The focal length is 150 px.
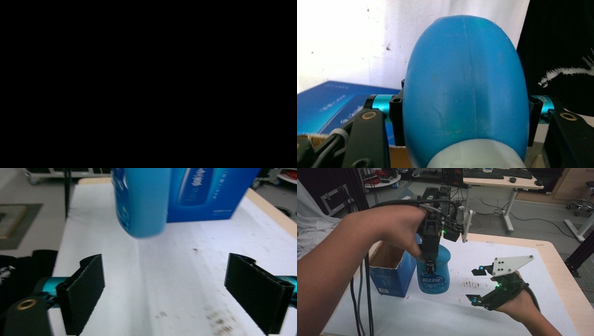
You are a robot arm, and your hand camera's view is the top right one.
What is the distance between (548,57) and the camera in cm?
37.8

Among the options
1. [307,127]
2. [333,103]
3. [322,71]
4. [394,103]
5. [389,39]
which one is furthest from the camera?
[322,71]

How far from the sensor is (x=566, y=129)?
0.209ft

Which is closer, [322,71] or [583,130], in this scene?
[583,130]

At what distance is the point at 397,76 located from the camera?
1.072ft

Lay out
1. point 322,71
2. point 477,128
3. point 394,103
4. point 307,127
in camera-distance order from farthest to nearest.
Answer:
point 322,71 → point 307,127 → point 394,103 → point 477,128

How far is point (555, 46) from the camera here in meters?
0.354

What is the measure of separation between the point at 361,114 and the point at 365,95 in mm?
244

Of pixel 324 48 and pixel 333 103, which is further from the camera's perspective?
pixel 324 48

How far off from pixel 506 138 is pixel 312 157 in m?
0.075

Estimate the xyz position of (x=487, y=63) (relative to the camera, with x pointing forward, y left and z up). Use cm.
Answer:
(6.7, -1.8, 0.9)

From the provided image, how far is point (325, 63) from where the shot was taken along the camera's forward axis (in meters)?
0.316

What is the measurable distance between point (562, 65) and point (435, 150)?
424 mm

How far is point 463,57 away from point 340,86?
0.329 meters

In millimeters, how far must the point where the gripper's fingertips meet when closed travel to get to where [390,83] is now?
256

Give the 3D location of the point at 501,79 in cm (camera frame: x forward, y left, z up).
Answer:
(6.6, -2.5, 0.2)

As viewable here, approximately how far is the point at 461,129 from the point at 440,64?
0.095ft

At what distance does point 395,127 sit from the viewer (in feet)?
0.271

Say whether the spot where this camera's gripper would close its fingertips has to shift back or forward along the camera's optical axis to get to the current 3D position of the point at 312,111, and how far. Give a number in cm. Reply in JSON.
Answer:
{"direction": "forward", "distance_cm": 10.6}

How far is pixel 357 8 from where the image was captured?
10.99 inches

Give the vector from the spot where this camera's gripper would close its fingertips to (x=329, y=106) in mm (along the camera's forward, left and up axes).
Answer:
(126, 194, -28)

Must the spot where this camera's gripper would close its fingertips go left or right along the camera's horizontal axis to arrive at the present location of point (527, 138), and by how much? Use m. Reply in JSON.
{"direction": "right", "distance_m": 0.028}

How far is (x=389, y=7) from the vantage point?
0.280 m

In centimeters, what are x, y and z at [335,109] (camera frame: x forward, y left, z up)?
(23.3, 16.9, -3.9)

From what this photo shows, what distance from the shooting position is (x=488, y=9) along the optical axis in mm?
283

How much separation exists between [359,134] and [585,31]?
0.417 meters

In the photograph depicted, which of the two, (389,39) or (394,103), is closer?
(394,103)
